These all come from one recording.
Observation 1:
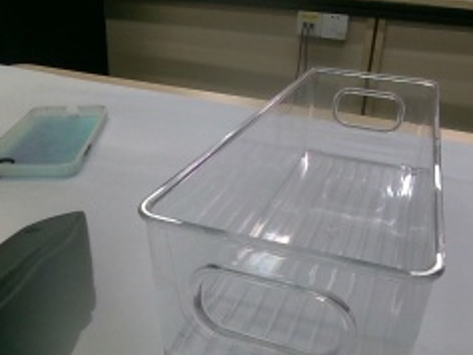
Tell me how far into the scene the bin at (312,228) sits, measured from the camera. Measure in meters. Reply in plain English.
The camera is separated from the bin at (312,228) by 0.27 m.

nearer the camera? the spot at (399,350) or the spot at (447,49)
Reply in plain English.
When the spot at (399,350) and the spot at (447,49) are compared by distance to the camera, the closer is the spot at (399,350).

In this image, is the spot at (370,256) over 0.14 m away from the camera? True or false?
True.

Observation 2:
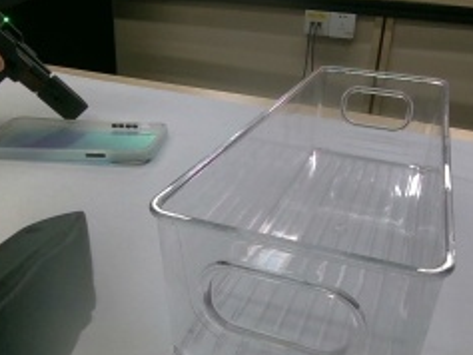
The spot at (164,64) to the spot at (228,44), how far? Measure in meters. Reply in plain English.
distance from the spot at (164,64) to the spot at (228,44) is roughly 0.29 m

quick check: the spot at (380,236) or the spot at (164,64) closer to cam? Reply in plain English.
In the depth comparison of the spot at (380,236) and the spot at (164,64), the closer one is the spot at (380,236).

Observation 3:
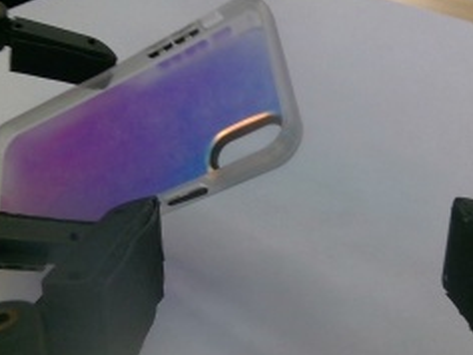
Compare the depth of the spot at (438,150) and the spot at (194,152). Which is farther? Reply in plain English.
Between the spot at (194,152) and the spot at (438,150), the one that lies farther from the camera is the spot at (438,150).

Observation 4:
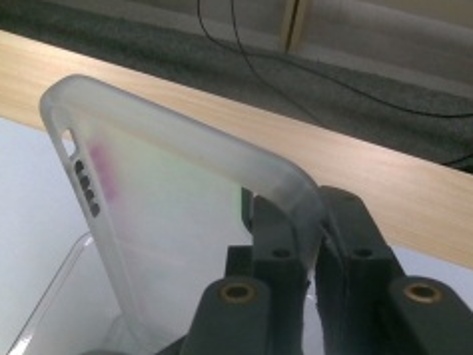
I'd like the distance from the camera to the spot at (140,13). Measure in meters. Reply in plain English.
From where the picture was taken, the spot at (140,13) is about 1.61 m away.

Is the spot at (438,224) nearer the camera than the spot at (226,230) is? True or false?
False.

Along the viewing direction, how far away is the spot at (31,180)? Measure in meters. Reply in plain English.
The distance between the lens and the spot at (31,180) is 0.27 m.

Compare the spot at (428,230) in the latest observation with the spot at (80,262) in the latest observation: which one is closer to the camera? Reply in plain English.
The nearer to the camera, of the spot at (428,230) in the latest observation and the spot at (80,262) in the latest observation, is the spot at (80,262) in the latest observation.

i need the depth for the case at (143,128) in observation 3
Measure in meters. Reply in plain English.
Along the camera's viewing axis, the case at (143,128) in observation 3 is 0.17 m out.

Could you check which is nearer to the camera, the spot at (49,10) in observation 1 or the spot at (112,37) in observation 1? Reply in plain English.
Of the spot at (49,10) in observation 1 and the spot at (112,37) in observation 1, the shallower in depth is the spot at (49,10) in observation 1.

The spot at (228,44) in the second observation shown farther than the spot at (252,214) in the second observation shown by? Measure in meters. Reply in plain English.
Behind the spot at (252,214) in the second observation shown, at a greater camera distance, sits the spot at (228,44) in the second observation shown, by 1.37 m.

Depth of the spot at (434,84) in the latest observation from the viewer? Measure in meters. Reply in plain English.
The depth of the spot at (434,84) in the latest observation is 1.50 m.

